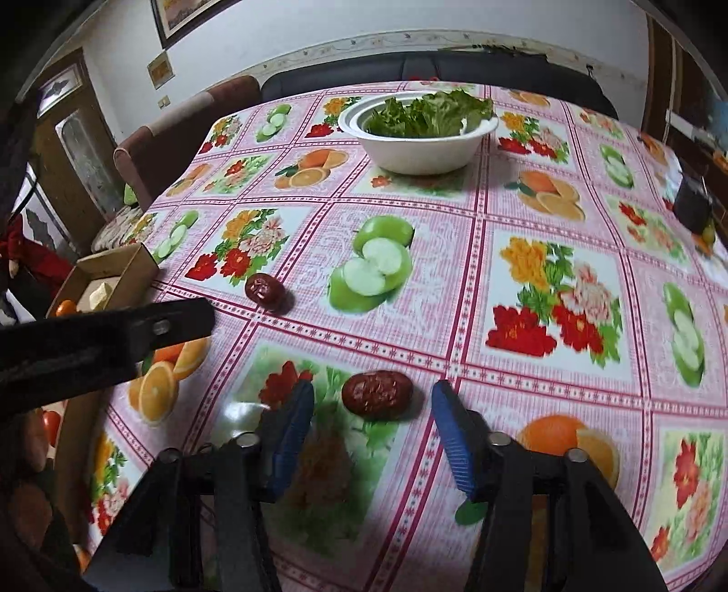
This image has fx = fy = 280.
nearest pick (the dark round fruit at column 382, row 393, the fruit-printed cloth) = The dark round fruit.
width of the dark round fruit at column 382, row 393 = 3.1 centimetres.
